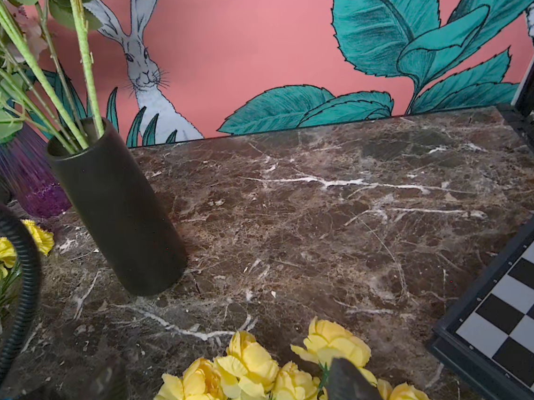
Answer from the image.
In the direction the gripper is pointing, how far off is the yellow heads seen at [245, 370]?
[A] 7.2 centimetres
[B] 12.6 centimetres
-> [B]
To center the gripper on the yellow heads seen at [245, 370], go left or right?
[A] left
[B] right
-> [B]
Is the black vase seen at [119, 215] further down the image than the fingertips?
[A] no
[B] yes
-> [A]
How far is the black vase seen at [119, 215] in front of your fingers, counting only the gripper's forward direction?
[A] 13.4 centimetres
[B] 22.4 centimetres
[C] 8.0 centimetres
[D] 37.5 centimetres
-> [B]
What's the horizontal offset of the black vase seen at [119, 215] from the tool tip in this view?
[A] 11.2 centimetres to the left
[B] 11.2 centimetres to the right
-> [A]
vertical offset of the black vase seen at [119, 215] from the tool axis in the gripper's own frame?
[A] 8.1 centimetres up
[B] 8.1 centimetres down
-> [B]
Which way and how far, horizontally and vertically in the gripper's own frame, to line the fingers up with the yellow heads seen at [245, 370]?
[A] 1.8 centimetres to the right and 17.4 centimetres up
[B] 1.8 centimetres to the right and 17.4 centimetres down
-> [B]
